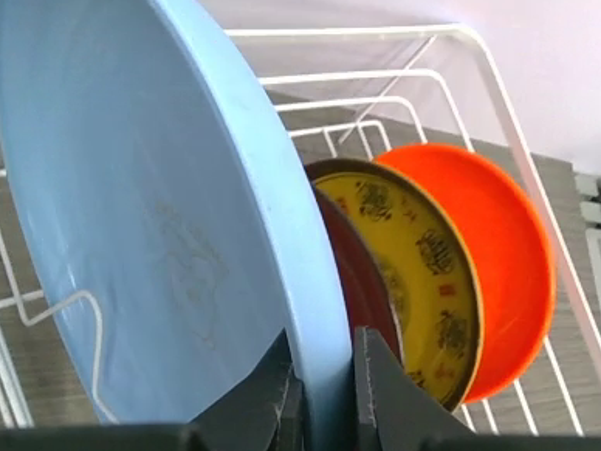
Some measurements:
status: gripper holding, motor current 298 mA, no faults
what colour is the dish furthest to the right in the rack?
bright orange-red
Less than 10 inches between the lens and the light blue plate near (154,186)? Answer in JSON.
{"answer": true}
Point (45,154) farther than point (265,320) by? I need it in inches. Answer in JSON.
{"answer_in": 2.8}
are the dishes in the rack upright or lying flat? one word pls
upright
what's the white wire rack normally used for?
It holds dishes while they dry or are stored.
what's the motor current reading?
The motor current is 298 mA.
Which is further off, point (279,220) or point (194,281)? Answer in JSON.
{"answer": "point (194,281)"}
